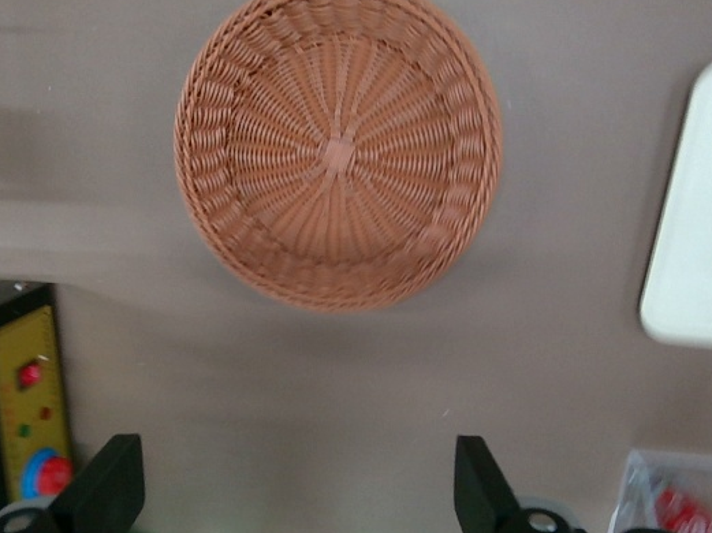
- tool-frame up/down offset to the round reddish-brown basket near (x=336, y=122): 13.7 cm up
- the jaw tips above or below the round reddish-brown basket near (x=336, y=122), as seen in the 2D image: below
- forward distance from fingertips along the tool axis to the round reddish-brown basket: 36.7 cm
